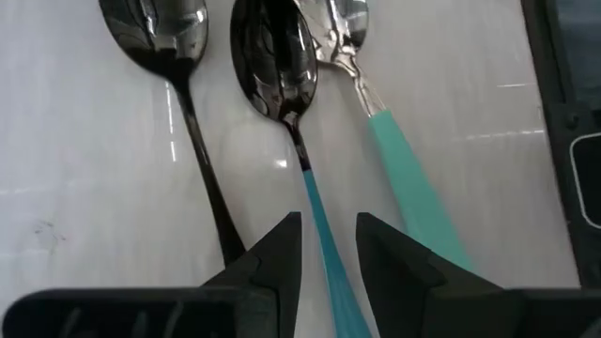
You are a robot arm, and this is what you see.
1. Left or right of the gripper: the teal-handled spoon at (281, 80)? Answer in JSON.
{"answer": "left"}
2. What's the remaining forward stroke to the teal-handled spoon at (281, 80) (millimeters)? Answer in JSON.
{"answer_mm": 22}
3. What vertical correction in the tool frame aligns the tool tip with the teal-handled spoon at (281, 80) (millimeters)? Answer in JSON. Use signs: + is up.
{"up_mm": 49}
